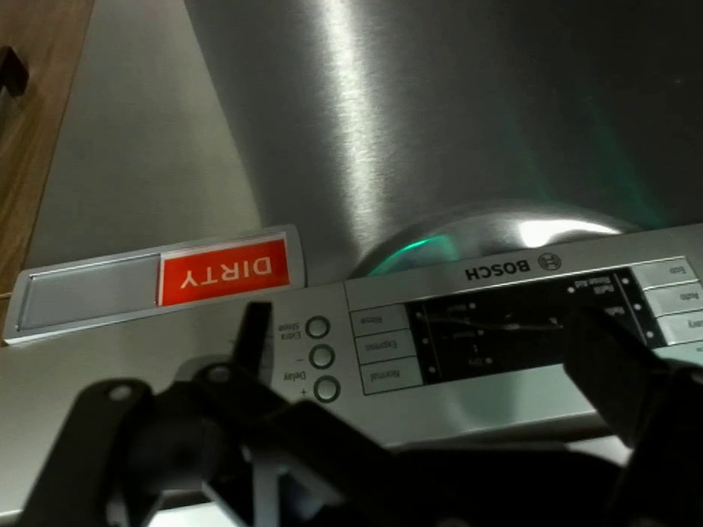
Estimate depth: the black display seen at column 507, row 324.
285 millimetres
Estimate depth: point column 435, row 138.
392 millimetres
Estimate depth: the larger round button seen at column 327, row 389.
270 millimetres
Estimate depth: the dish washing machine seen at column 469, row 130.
395 millimetres
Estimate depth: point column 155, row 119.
424 millimetres
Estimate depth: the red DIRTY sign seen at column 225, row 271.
322 millimetres
